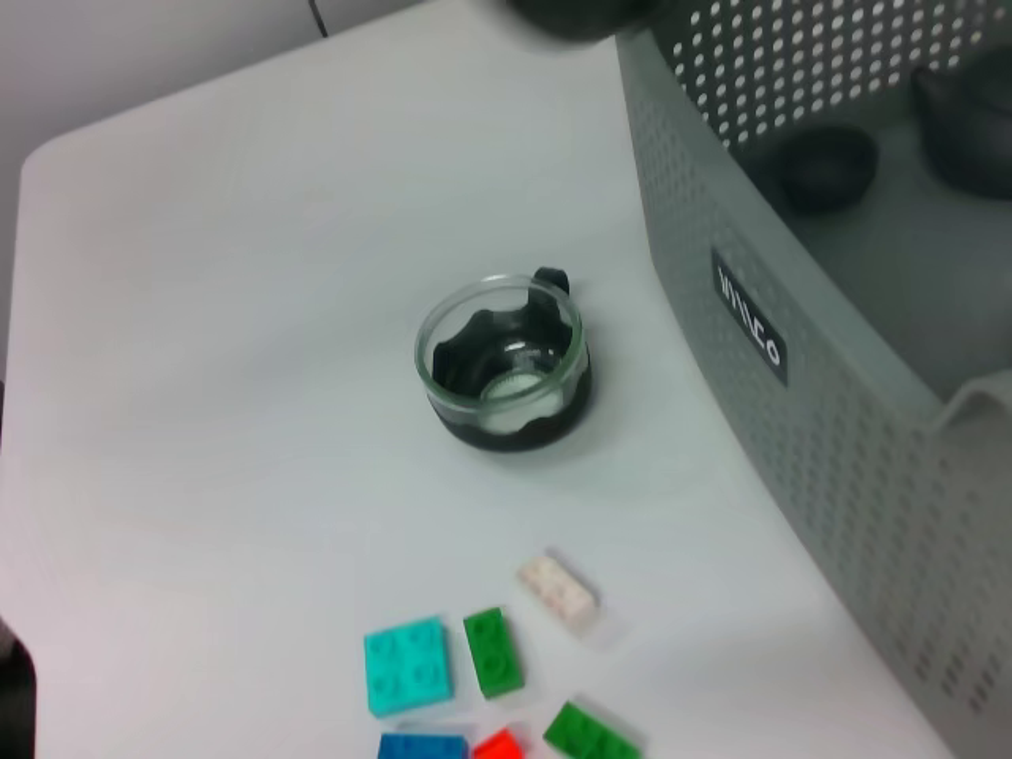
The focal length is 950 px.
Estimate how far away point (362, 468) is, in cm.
44.7
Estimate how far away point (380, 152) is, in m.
0.599
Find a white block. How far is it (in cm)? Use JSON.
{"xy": [557, 589], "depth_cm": 38.2}
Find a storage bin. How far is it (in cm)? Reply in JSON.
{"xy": [791, 410], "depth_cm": 31.5}
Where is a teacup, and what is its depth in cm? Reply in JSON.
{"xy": [503, 367], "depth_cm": 44.9}
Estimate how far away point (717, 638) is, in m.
0.361
